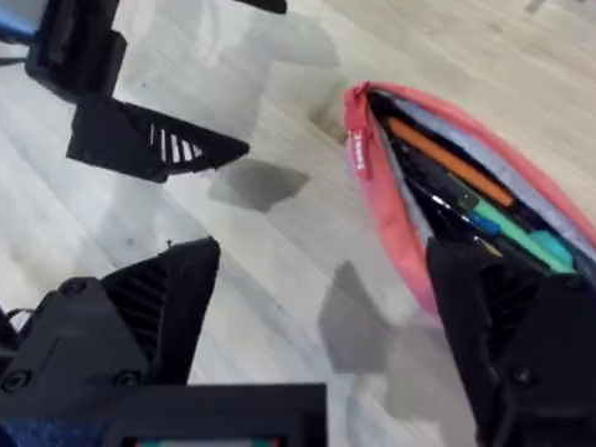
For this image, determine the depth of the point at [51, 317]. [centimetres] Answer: Approx. 13.0 centimetres.
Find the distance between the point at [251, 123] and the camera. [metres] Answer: Approx. 0.422 metres.
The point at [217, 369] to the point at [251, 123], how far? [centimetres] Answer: Approx. 22.3 centimetres.
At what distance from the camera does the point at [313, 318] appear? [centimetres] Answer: Approx. 37.7 centimetres.
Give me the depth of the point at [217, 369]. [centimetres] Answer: Approx. 40.4 centimetres.
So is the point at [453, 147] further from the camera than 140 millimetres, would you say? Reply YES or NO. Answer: YES.
